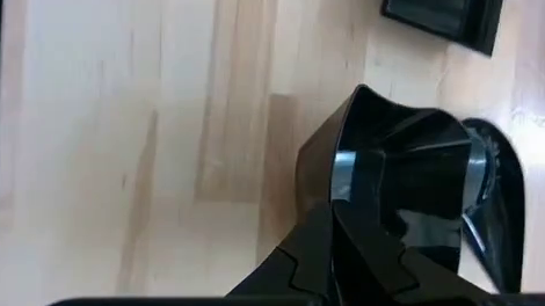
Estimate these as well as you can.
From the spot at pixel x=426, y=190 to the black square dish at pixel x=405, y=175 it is 1.0cm.
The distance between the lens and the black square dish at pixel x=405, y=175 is 15.6cm.
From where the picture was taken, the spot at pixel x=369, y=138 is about 15.6cm away.
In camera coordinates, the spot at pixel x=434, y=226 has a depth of 15.0cm.
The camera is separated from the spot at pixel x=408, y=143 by 15.6cm.
